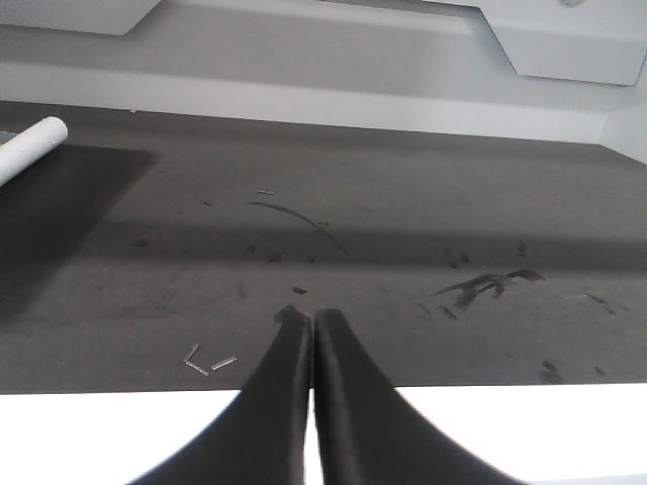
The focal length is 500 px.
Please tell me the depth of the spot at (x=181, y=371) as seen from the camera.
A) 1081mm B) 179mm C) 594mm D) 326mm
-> D)
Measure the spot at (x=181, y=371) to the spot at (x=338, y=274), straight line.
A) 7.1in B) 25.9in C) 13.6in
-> A)
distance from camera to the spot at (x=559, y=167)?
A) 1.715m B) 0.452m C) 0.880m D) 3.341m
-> C)
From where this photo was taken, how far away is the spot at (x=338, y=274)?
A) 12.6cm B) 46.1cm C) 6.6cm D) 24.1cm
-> B)
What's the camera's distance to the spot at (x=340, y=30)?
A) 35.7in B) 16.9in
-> A)
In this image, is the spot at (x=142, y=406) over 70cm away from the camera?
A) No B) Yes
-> A)
